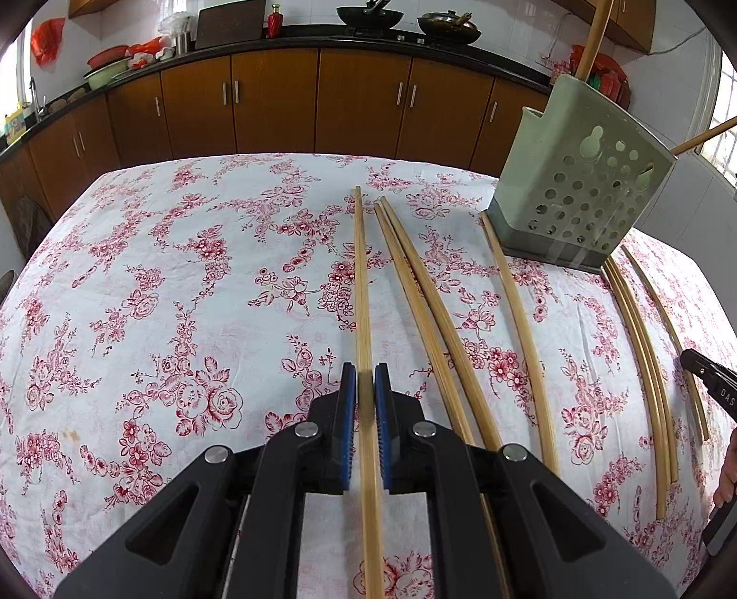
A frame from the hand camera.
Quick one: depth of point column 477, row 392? The depth is 12.6 centimeters.
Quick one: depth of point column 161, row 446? The depth is 9.1 centimeters.
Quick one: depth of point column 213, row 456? The depth is 6.0 centimeters.
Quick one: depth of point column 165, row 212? The depth is 19.0 centimeters.
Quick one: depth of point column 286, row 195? The depth is 21.0 centimeters.
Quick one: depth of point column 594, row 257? The depth is 20.1 centimeters.
